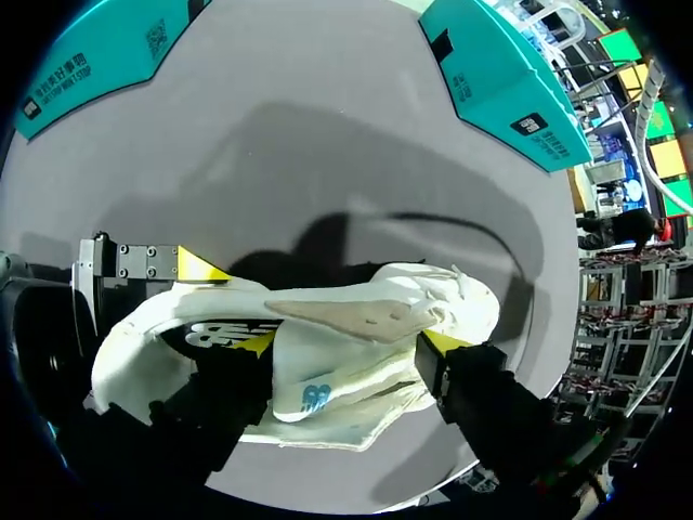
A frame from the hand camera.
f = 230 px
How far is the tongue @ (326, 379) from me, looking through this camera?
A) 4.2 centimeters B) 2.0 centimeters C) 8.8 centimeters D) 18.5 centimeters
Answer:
C)
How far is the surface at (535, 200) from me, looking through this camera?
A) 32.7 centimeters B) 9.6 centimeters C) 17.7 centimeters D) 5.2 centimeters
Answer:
A)
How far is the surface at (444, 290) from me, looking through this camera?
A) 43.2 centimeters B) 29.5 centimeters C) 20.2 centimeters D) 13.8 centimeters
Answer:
D)
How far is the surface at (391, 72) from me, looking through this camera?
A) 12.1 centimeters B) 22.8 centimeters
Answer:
B)
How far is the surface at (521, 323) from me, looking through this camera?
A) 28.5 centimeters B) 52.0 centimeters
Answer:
A)
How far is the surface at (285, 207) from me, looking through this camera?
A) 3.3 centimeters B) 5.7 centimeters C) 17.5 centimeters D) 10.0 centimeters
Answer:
C)
